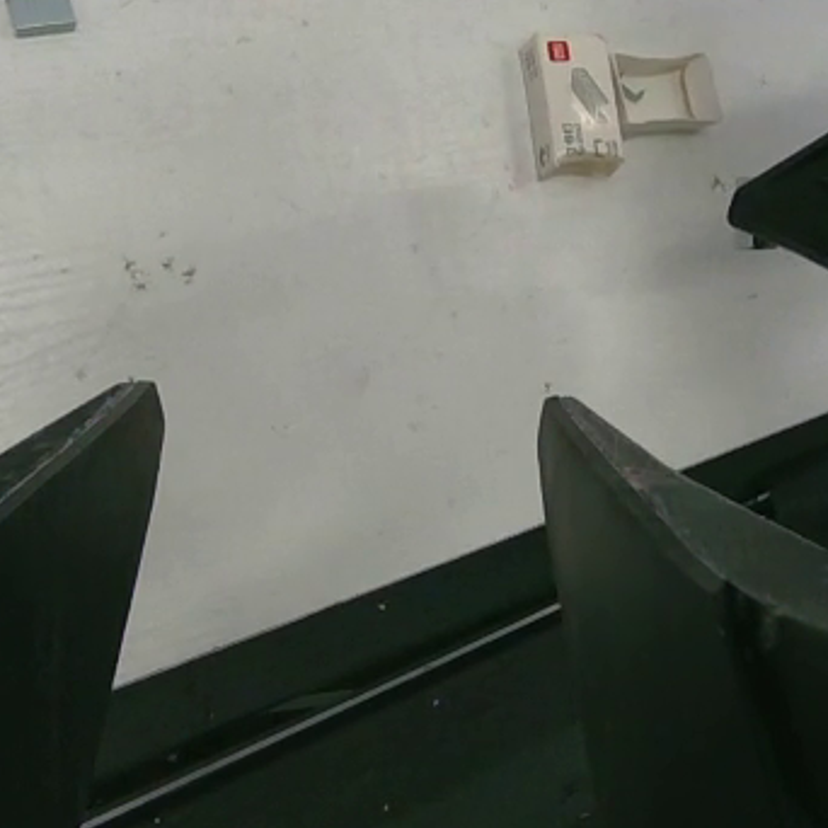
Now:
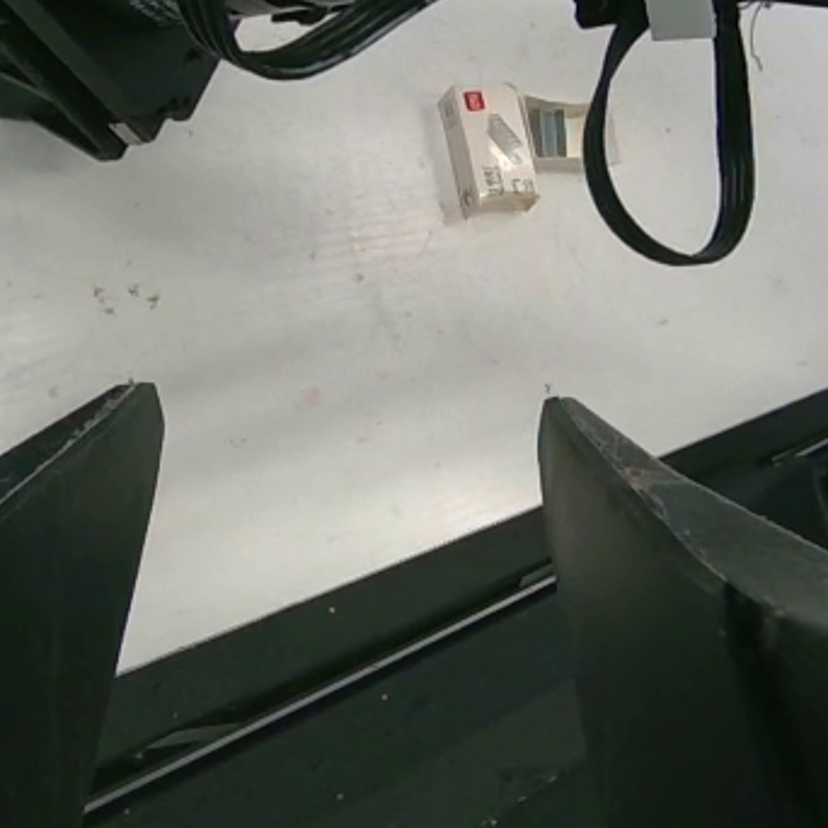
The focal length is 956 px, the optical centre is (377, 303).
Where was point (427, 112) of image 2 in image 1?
[501, 64]
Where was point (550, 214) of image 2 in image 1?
[634, 180]
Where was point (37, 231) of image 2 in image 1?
[64, 200]
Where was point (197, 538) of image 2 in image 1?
[234, 531]
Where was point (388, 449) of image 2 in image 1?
[444, 435]
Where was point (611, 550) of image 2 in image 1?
on the gripper
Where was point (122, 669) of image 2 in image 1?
[152, 670]
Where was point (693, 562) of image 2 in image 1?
on the gripper
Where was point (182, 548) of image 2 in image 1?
[218, 542]
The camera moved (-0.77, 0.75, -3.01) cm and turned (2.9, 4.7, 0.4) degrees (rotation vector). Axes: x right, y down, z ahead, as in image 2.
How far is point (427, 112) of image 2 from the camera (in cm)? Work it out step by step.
Match in image 1: (501, 64)
Lens distortion: small
With the camera's turn undone = (501, 64) rotated by (-2.9, -4.7, -0.4) degrees = (419, 116)
Parallax in x = 419 − 427 = -8 px, too small to triangulate
Depth by eye ≈ 40.3 cm
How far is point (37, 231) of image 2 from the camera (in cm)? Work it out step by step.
Match in image 1: (64, 200)
Lens distortion: small
With the camera's turn undone = (64, 200) rotated by (-2.9, -4.7, -0.4) degrees = (-24, 249)
Parallax in x = -24 − 37 = -61 px
Pixels from centre = -24 − 377 = -401 px
Depth = (focal length × move right − pixels from centre × move ahead) / parallax = (956 × (-0.77) − (-401) × (-3.01)) / (-61) = (-736.12 − 1207.01) / (-61) = -1943.13 / (-61) = 31.9 cm
